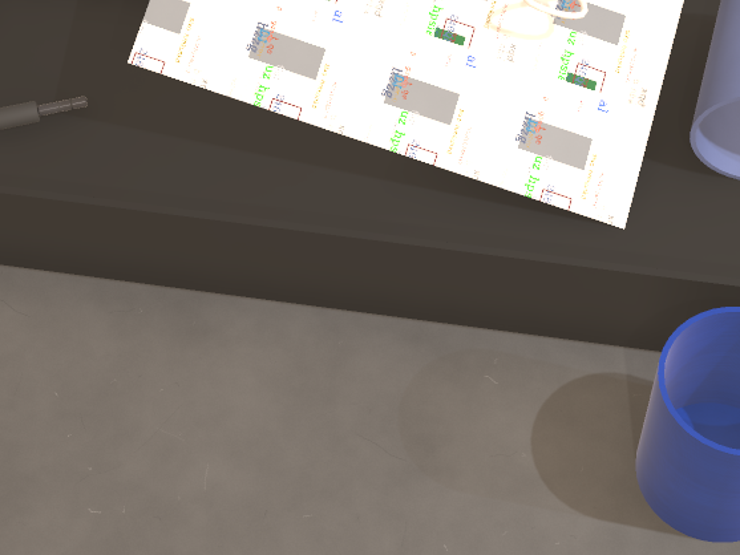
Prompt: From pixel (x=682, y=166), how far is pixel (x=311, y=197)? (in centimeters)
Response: 21.7 centimetres

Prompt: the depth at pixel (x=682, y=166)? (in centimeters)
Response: 104.5 centimetres

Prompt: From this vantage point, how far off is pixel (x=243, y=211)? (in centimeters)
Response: 103.2 centimetres

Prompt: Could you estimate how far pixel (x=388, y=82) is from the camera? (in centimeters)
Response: 101.9 centimetres

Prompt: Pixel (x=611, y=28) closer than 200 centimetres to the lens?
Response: Yes

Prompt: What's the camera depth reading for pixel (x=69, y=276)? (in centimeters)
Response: 101.5 centimetres

